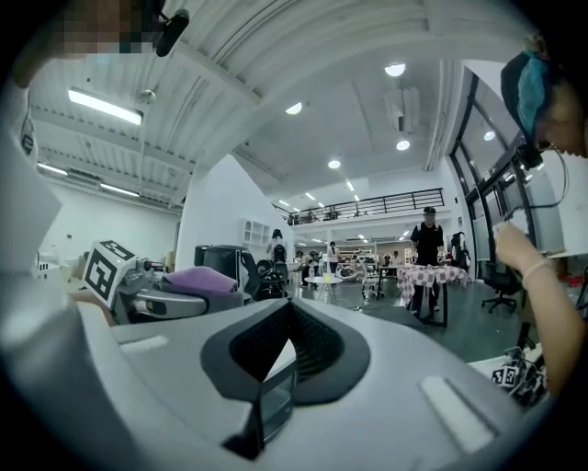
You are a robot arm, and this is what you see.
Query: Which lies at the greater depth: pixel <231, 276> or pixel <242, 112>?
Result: pixel <231, 276>
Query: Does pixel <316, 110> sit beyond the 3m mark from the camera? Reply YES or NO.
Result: YES.
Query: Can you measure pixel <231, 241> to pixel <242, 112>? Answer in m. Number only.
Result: 2.69
